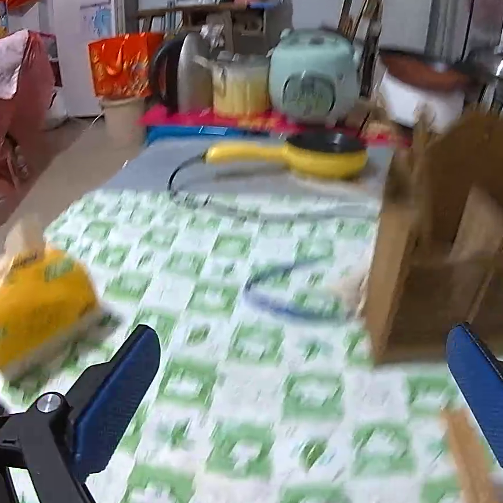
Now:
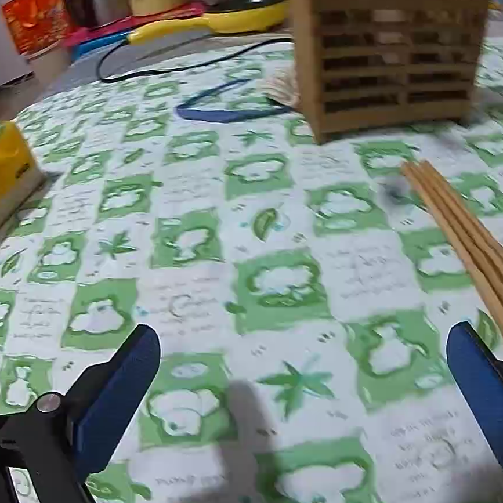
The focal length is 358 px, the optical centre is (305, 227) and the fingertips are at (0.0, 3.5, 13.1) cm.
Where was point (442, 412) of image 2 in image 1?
out of view
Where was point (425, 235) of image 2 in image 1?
[444, 482]
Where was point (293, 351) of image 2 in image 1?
out of view
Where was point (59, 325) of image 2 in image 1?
[116, 493]
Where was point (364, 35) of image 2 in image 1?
[441, 290]
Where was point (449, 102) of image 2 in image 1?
[502, 338]
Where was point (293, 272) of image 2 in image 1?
out of view
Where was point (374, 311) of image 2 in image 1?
out of view
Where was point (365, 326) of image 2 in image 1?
out of view
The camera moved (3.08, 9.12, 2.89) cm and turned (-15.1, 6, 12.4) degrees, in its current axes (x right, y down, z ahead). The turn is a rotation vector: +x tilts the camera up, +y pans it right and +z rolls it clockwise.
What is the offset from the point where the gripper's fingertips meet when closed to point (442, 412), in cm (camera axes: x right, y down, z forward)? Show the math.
Match in image 1: out of view, so can't triangulate
Depth by eye: about 12.6 cm
Right of the camera: about 5.7 cm
Down from the camera: about 7.7 cm
Offset = (right, down, depth) - fingertips = (5.7, 7.7, 12.6) - (0.0, 3.5, 13.1) = (5.7, 4.2, -0.5) cm
Between the fingers? no
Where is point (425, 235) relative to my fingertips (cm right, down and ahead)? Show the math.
Match in image 1: (444, 482)
Lens distortion: too large to triangulate
Depth by eye: about 19.5 cm
Right of the camera: about 6.8 cm
Down from the camera: about 0.4 cm
Offset = (right, down, depth) - fingertips = (6.8, 0.4, 19.5) - (0.0, 3.5, 13.1) = (6.8, -3.1, 6.4) cm
Between the fingers? no
